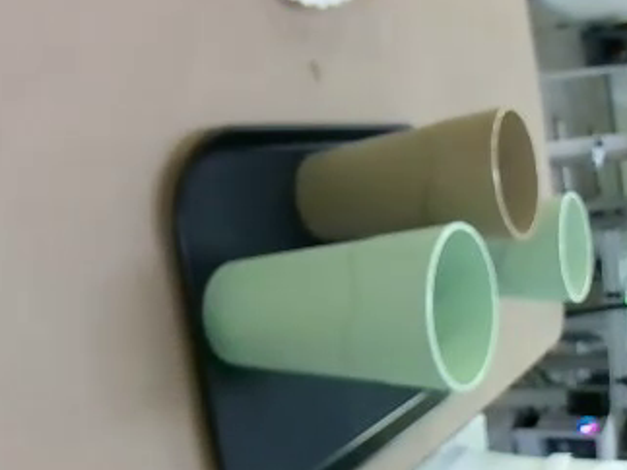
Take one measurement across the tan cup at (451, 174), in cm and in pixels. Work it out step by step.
Actual span ~ 17.2 cm
Edge pixels: (297, 176), (540, 173)
Apparent span = sqrt((540 - 297)**2 + (176 - 173)**2) = 243 px
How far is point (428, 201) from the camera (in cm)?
44.0
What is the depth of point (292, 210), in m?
0.500
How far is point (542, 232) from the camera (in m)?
0.527
